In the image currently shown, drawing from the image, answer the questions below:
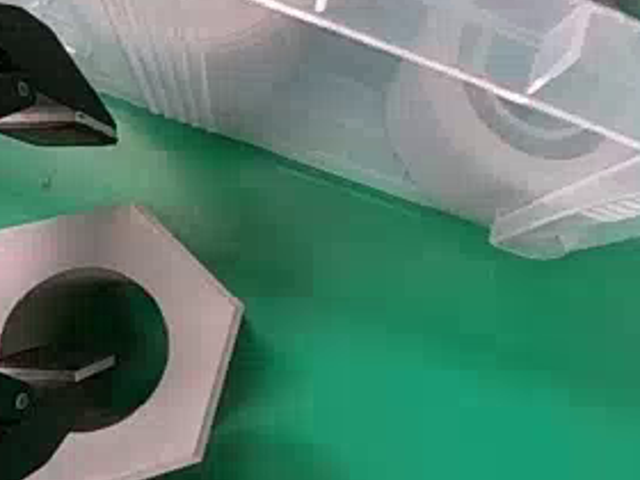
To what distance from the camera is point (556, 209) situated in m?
0.17

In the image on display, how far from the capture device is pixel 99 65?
0.18 metres

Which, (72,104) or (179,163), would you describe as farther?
(179,163)

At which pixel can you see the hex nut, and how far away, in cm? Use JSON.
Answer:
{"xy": [197, 346], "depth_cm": 16.4}

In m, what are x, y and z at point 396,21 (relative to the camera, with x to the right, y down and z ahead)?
(0.015, -0.042, 0.096)

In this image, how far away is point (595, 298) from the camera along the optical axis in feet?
0.78

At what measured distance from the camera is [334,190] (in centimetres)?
22.6

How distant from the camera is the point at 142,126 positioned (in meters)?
0.22

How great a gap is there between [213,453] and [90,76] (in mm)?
160

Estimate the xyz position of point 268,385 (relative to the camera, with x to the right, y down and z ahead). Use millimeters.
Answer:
(-21, 61, 206)

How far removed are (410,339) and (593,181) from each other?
102mm

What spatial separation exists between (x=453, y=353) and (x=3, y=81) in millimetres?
192

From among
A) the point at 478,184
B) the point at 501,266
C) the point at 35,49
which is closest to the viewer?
the point at 35,49

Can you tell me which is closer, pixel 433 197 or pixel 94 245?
pixel 94 245

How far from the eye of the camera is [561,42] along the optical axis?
9.3 cm

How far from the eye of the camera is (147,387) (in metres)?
0.20

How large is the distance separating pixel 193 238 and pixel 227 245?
15 mm

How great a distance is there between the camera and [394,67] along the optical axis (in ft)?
0.41
